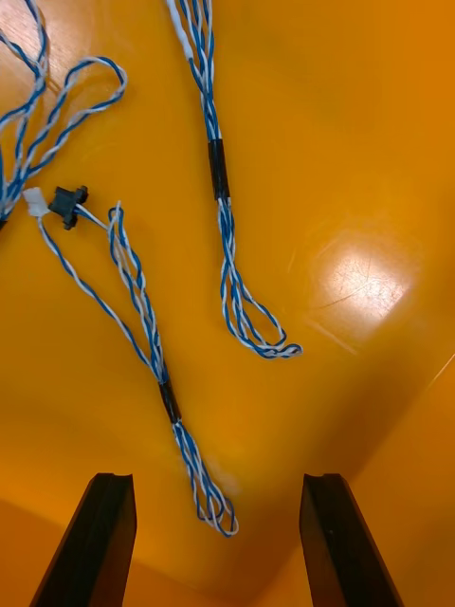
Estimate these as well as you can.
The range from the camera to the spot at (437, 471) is 14 cm.
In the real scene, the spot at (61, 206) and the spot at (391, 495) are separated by 17 cm, point to point.
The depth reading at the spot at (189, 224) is 14 cm.
